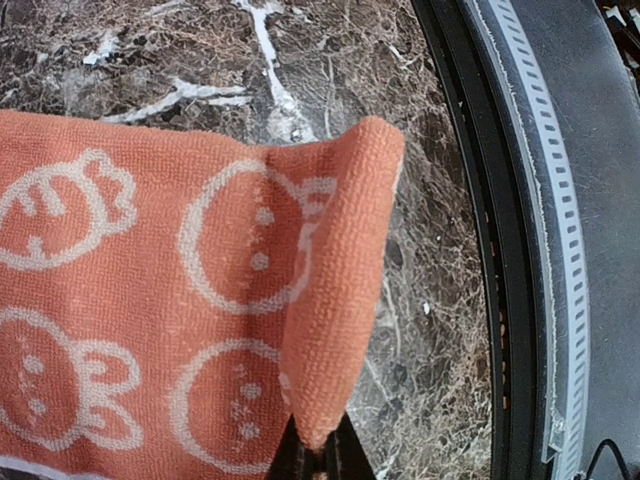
### Q: distance between the point at x=582, y=107 and the point at x=217, y=225? Report lengths in millimeters.
It comes to 335 mm.

### What is the distance between the camera and the point at x=582, y=107? Report lengths in millimeters.
Its depth is about 235 mm.

### The point at x=584, y=280 — depth? Report lengths in millimeters.
Looks like 204 mm.

